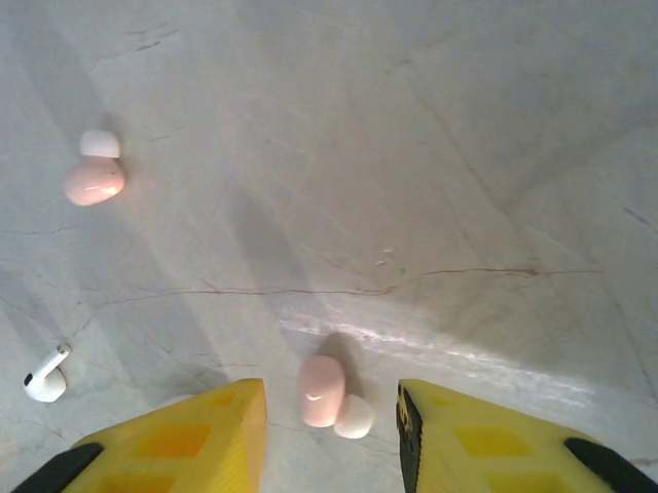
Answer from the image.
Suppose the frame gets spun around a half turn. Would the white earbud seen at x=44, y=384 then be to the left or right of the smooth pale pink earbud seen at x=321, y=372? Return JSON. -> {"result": "right"}
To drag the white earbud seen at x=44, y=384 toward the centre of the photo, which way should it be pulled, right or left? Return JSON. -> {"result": "right"}
